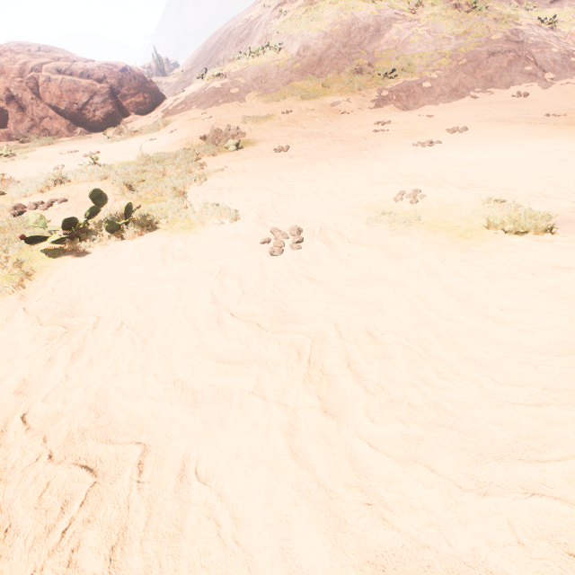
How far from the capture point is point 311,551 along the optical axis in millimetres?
1101

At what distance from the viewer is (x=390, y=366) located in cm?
178

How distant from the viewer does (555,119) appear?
9.09 m

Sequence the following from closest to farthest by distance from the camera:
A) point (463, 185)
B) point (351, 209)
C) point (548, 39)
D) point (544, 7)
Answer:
point (351, 209), point (463, 185), point (548, 39), point (544, 7)

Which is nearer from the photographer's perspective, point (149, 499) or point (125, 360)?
point (149, 499)

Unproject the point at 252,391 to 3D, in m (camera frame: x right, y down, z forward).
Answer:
(-0.21, 0.63, 1.74)

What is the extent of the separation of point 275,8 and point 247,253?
1345 inches

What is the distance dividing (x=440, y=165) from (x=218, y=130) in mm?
7072

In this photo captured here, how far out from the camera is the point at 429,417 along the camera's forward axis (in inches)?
57.5

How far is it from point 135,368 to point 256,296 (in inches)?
42.8

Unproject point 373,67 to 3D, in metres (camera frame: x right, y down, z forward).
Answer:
(4.27, -10.93, 14.30)

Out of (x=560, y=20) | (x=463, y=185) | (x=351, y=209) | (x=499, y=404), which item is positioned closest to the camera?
(x=499, y=404)

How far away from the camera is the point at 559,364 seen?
152 centimetres

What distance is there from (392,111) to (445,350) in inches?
553

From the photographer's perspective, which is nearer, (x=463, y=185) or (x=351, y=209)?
(x=351, y=209)

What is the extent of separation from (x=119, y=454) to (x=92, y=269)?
2.40 meters

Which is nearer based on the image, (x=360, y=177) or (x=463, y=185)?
(x=463, y=185)

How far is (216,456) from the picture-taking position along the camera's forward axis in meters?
1.45

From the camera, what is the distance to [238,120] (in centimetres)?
1194

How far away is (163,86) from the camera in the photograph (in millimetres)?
46062

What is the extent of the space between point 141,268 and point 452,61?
19.2 m

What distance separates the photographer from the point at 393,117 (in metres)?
11.1

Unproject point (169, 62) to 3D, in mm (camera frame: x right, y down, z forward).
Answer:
(-26056, -49635, 63406)
